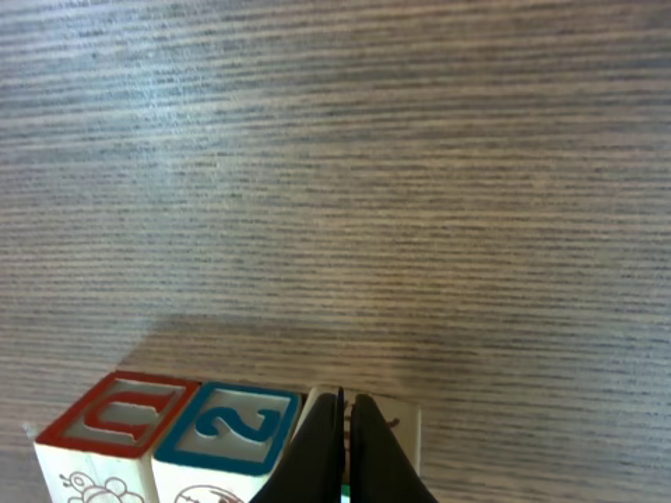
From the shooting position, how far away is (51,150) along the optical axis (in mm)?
115

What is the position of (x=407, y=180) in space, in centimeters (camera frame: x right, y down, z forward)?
(1.6, -1.5, 9.9)

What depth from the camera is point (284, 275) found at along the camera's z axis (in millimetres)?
114

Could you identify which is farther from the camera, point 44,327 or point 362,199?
point 44,327

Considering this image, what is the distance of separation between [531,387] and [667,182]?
2.19 inches

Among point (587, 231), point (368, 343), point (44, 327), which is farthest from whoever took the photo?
point (44, 327)

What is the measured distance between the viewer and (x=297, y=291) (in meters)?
0.11

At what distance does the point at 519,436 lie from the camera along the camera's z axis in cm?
11.6

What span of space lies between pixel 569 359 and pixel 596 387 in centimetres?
1.0

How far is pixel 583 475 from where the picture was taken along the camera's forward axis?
11.7 cm

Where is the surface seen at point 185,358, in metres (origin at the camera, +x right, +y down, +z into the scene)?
(-0.042, 0.030, 0.129)

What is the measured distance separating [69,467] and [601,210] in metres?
0.13

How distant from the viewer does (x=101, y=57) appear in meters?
0.10

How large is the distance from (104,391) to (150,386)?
12mm

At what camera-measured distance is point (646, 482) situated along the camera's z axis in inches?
4.46

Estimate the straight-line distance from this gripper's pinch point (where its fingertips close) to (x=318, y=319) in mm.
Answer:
28

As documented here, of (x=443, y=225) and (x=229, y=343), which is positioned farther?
(x=229, y=343)

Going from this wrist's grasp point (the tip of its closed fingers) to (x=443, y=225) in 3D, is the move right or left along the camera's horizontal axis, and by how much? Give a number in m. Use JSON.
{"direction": "right", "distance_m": 0.022}

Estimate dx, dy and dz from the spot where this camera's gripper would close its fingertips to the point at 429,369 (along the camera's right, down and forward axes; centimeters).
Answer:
(2.2, -0.5, 2.0)

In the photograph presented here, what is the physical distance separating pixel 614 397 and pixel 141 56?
0.14 metres

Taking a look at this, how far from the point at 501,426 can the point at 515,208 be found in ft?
0.19

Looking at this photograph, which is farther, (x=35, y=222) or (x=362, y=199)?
(x=35, y=222)

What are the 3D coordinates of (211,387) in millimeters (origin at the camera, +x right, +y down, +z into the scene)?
(-34, 38, 127)

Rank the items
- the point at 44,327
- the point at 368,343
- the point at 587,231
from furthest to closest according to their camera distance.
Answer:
the point at 44,327 > the point at 368,343 > the point at 587,231

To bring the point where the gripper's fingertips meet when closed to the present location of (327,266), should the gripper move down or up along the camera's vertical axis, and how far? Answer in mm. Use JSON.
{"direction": "up", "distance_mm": 31}

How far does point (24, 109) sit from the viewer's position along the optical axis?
0.368 feet

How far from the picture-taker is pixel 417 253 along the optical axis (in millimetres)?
104
